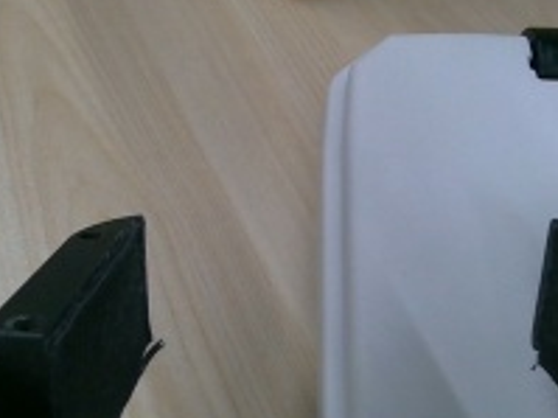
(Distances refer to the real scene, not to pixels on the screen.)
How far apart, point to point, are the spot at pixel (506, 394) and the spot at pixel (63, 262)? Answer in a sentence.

The Euclidean distance from the spot at pixel (506, 394) to the spot at pixel (63, 262) measures 3.7 inches.

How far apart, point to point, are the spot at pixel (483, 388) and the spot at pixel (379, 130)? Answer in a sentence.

The Euclidean distance from the spot at pixel (483, 388) to the spot at pixel (379, 130) measures 2.7 inches.

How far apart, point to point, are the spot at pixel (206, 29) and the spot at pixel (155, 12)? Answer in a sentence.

The Euclidean distance from the spot at pixel (206, 29) to the spot at pixel (155, 12) measures 0.8 inches.

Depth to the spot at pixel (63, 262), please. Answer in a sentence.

The spot at pixel (63, 262) sits 3.2 inches from the camera.

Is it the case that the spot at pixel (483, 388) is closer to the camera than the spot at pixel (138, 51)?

Yes

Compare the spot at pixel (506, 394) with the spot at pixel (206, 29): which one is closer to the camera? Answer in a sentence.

Of the two, the spot at pixel (506, 394) and the spot at pixel (206, 29), the one nearest the camera is the spot at pixel (506, 394).

